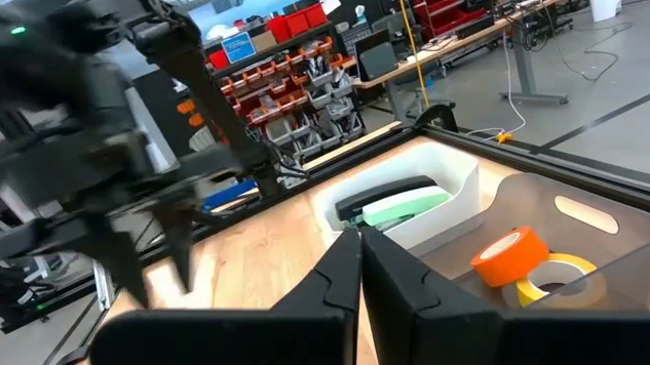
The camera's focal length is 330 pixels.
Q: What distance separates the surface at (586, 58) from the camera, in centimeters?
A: 335.1 centimeters.
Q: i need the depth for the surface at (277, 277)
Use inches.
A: 19.3 inches.
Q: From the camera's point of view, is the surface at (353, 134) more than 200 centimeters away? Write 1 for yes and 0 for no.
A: 1
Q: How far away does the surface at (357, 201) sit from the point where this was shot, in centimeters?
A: 46.7 centimeters.
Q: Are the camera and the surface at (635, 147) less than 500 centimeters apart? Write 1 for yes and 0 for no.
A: 1
